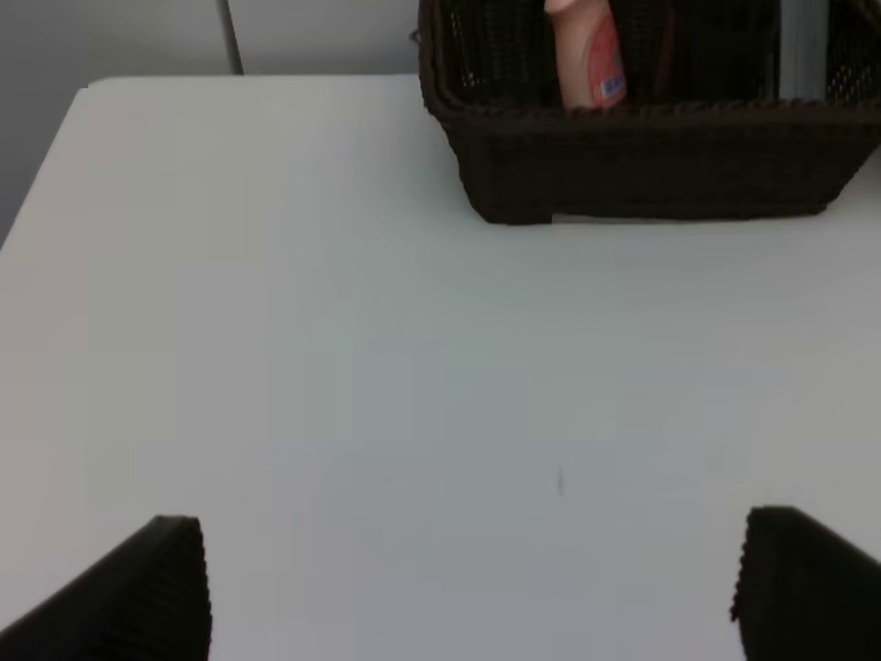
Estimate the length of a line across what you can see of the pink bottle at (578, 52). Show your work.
Physical span: about 4.5 cm
Endpoints: (556, 57), (618, 45)
Span in pixels = sqrt((618 - 556)^2 + (57 - 45)^2) = 63 px
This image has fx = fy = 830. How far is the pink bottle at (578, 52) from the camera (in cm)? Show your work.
Distance = focal length * physical span / span in pixels = 830 * 4.5 / 63 = 59.3 cm
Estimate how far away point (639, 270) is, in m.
0.520
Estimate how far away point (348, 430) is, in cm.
44.4
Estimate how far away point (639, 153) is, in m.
0.488
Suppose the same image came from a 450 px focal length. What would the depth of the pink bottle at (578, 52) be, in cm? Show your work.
Distance = focal length * physical span / span in pixels = 450 * 4.5 / 63 = 32.1 cm
